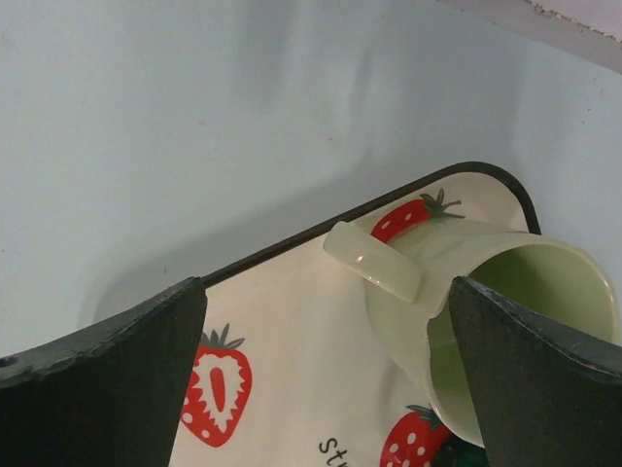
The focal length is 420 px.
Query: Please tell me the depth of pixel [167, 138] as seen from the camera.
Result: Roughly 20.9 centimetres from the viewpoint.
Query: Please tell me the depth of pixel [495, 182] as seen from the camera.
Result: Roughly 24.1 centimetres from the viewpoint.
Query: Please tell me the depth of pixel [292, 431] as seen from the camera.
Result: Roughly 24.0 centimetres from the viewpoint.
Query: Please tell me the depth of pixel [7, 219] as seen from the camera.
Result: Roughly 20.0 centimetres from the viewpoint.
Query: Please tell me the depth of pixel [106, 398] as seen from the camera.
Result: Roughly 8.5 centimetres from the viewpoint.
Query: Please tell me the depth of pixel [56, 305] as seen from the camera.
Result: Roughly 20.9 centimetres from the viewpoint.
